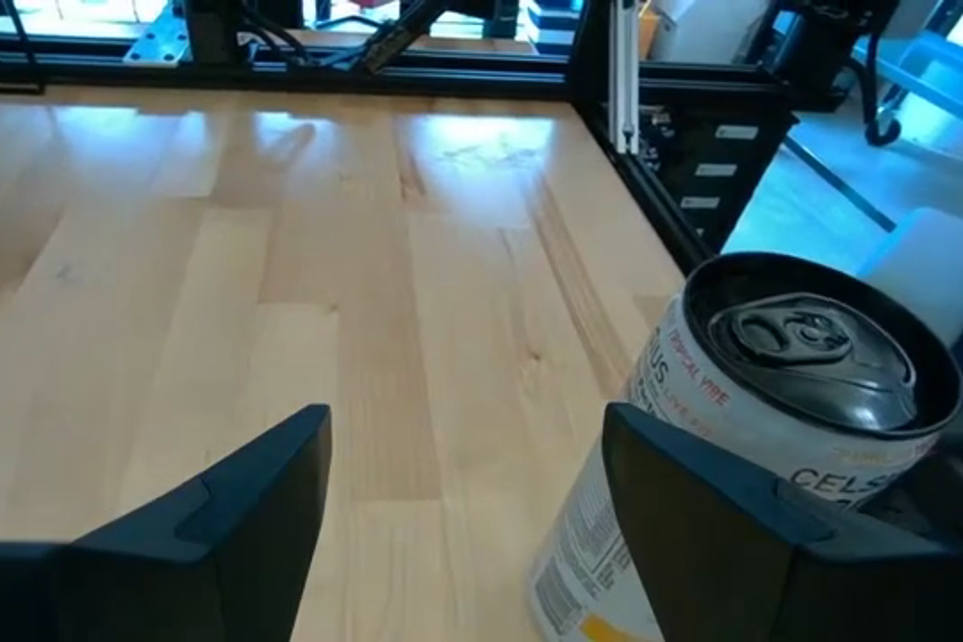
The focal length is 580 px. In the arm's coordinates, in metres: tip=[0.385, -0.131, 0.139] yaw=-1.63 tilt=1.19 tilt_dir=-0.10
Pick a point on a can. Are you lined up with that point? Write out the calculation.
Can: pixel (790, 366)
Where the gripper would land, going straight down: below the picture
Gap right in the picture ~ 0.068 m
Gap up in the picture ~ 0.013 m
Picture right, in the arm's axes = (cos(yaw), sin(yaw)) = (cos(-1.63), sin(-1.63)) = (-0.059, -0.998)
Picture up, in the arm's axes = (-sin(yaw), cos(yaw)) = (0.998, -0.059)
Move = gap right * picture right + gap up * picture up = 0.068 * (-0.059, -0.998) + 0.013 * (0.998, -0.059) = (0.009, -0.069) m
New position = tip + move = (0.385, -0.131) + (0.009, -0.069) = (0.394, -0.200) m
Distance to move = sqrt(0.009**2 + (-0.069)**2) = 0.070 m
Lined up (within 0.02 m)? 0.070 >= 0.02, so no
